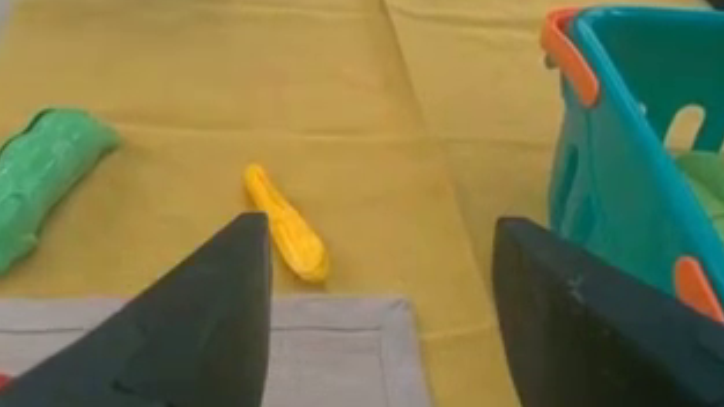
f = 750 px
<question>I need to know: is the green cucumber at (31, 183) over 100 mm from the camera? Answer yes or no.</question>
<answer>yes</answer>
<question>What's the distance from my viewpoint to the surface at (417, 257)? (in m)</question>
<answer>The camera is 0.307 m from the surface at (417, 257).</answer>
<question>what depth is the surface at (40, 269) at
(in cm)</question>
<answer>Maybe 27.4 cm.</answer>
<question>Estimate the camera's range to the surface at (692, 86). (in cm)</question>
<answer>Roughly 31.8 cm from the viewpoint.</answer>
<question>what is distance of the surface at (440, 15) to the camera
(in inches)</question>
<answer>I'd estimate 17.7 in.</answer>
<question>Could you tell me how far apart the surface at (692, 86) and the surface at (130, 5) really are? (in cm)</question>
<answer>About 29.2 cm apart.</answer>
